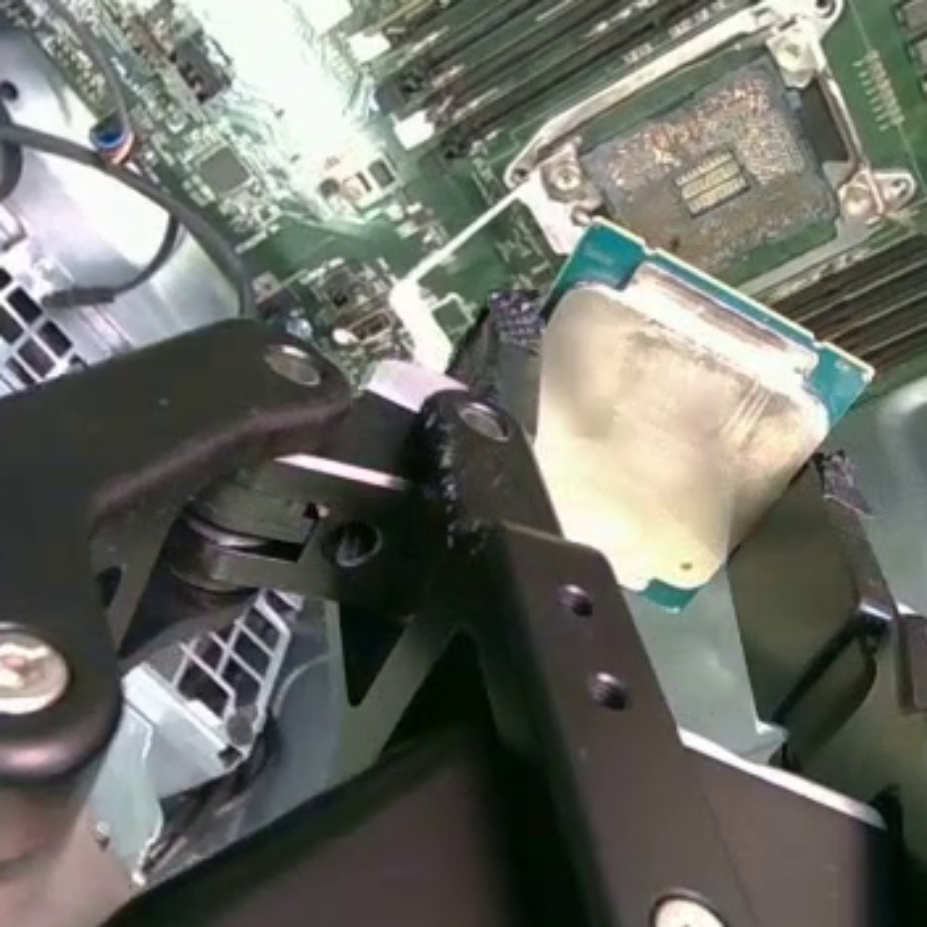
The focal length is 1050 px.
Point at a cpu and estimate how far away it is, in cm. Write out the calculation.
Position in the image: (672, 417)
Edges: (539, 357), (777, 493)
Apparent span = √((777 - 539)² + (493 - 357)²) = 274 px
Real span ≈ 4.0 cm
Distance = focal length × real span / apparent span = 1050 × 4.0 / 274 = 15.3 cm
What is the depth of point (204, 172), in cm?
30.2
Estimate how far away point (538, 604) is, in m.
0.08
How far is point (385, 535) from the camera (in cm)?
10.7
